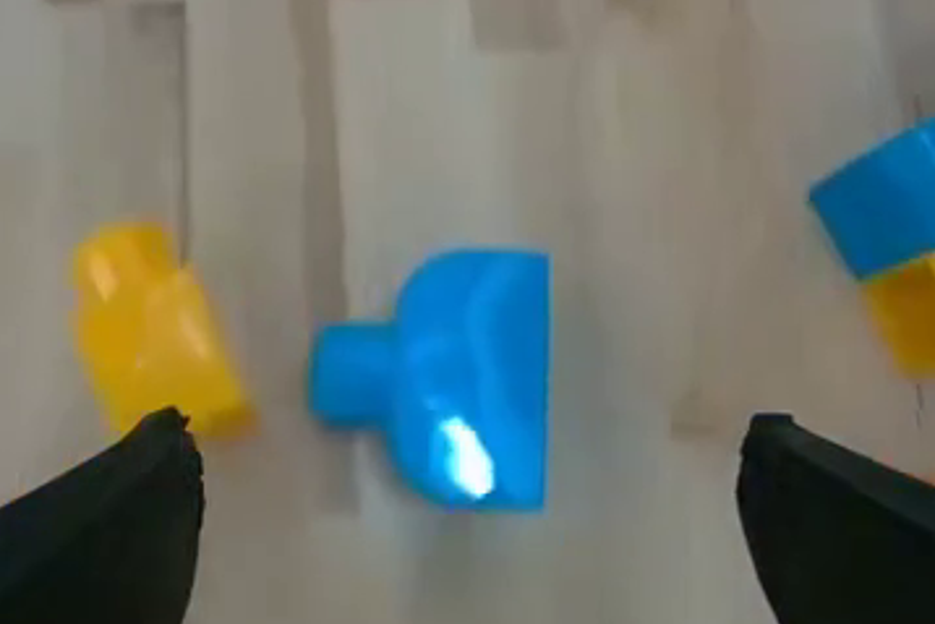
For my lab report, what is the width of the small blue block at (434, 377)?
=> 5.8 centimetres
Camera-to-small blue block at (434, 377) range?
=> 20.6 centimetres
